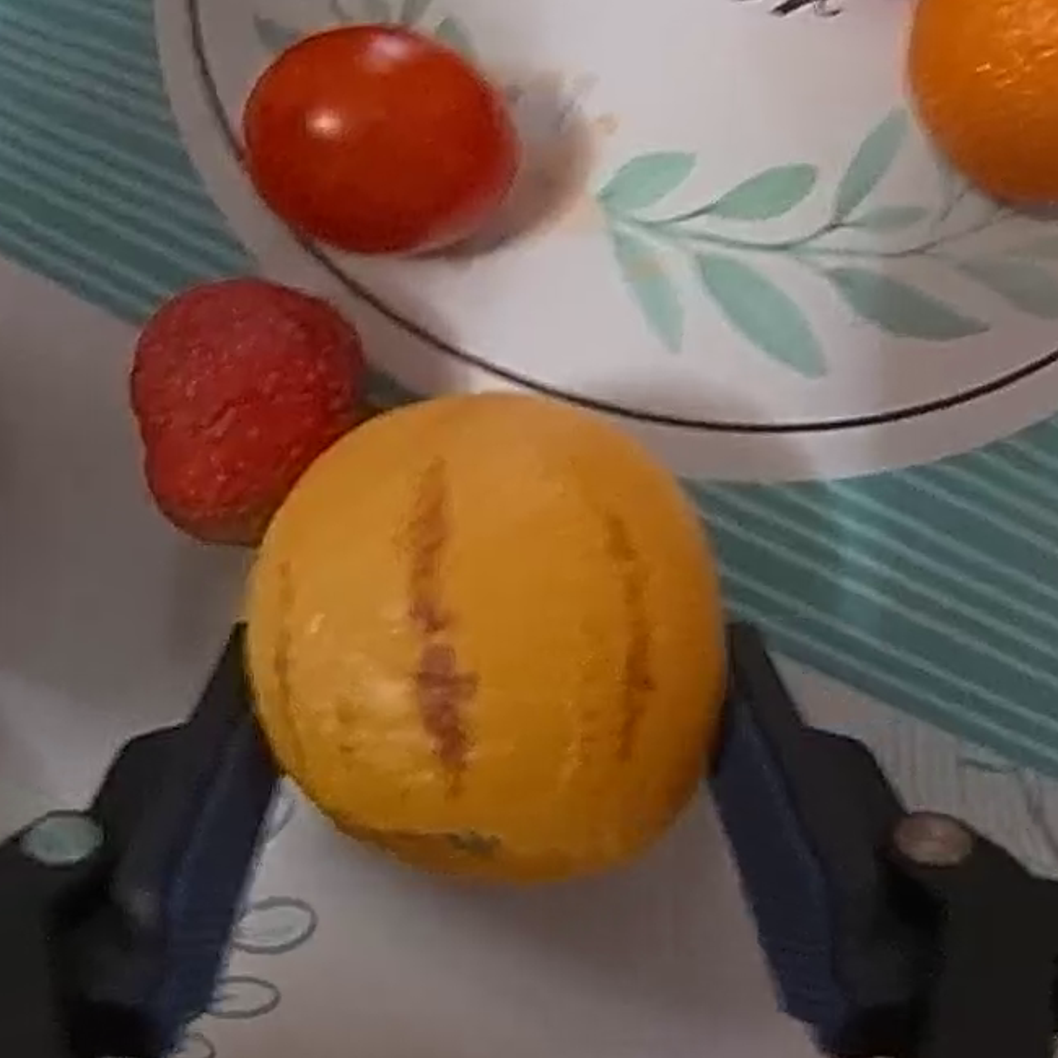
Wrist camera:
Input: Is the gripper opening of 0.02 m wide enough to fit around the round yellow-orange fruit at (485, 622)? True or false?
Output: false
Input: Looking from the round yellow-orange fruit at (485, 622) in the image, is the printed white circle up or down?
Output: up
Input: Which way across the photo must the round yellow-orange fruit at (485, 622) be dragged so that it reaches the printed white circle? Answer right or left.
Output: right
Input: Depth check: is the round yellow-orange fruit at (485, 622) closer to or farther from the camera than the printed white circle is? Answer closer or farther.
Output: closer
